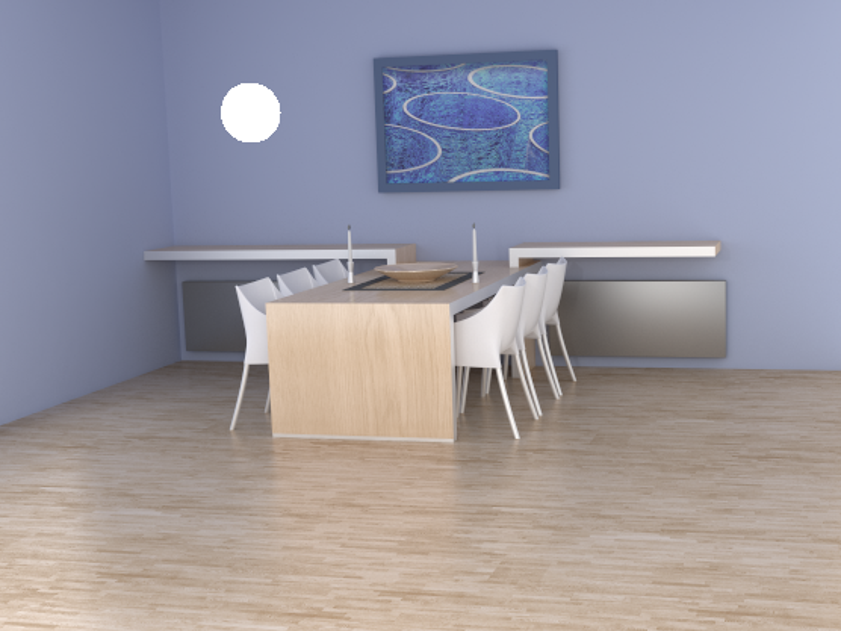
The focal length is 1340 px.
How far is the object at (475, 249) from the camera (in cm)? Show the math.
Endpoints: (475, 224), (474, 283)
True span: about 33.7 cm
Span in pixels = sqrt((475 - 474)^2 + (283 - 224)^2) = 59 px
Depth = focal length * true span / span in pixels = 1340 * 33.7 / 59 = 765.4 cm
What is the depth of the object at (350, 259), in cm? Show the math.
Endpoints: (349, 225), (350, 284)
True span: about 34.8 cm
Span in pixels = sqrt((350 - 349)^2 + (284 - 225)^2) = 59 px
Depth = focal length * true span / span in pixels = 1340 * 34.8 / 59 = 790.4 cm
